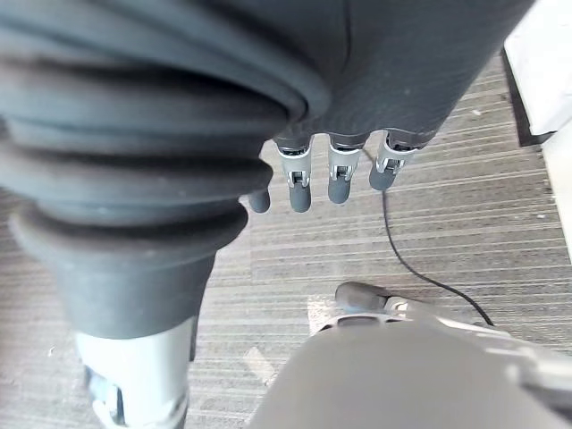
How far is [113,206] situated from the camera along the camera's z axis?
52mm

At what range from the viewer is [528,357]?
13.7cm

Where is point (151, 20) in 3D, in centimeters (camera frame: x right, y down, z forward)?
(-1.7, -2.8, 3.6)

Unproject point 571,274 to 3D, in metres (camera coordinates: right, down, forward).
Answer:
(0.574, 0.098, 0.518)

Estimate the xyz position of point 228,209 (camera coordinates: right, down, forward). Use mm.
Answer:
(-13, -4, 67)

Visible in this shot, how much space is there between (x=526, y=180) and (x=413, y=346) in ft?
2.15

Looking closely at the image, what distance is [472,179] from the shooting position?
579 mm

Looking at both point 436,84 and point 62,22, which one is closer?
point 62,22

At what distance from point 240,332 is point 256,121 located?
0.71 m

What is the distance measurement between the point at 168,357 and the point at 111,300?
0.02 metres

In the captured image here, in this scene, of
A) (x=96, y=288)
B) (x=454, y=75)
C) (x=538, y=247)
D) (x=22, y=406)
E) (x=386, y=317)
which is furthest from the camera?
(x=22, y=406)

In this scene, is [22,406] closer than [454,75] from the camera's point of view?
No

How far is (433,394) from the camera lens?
0.08 m

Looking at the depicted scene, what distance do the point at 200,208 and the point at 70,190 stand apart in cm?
2.4

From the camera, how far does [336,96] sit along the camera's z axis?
0.292ft

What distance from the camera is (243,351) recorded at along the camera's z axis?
0.69 metres

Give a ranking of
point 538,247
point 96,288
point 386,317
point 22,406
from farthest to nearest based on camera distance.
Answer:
point 22,406
point 538,247
point 386,317
point 96,288

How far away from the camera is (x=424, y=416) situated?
76 millimetres

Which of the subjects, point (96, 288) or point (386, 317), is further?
point (386, 317)

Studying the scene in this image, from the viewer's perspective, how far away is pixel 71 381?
82.1cm

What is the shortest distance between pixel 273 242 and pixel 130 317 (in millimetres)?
626

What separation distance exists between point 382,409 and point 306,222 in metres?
0.60

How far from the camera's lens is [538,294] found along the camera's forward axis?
532 mm
